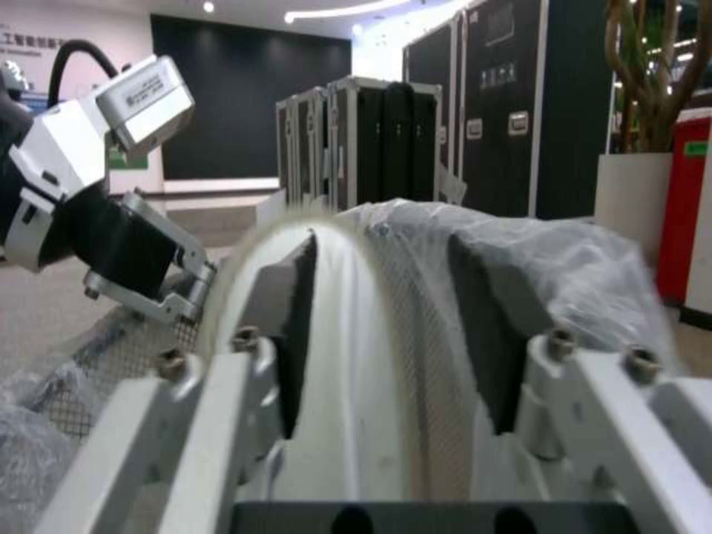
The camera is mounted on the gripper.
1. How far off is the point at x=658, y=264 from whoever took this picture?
150.4 cm
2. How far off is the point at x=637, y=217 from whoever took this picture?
160.8 cm
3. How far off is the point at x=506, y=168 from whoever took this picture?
244.8 cm
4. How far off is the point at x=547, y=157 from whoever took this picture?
233.4 cm
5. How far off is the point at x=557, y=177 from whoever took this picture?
240.7 cm
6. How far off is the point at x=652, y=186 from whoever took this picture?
155.2 cm
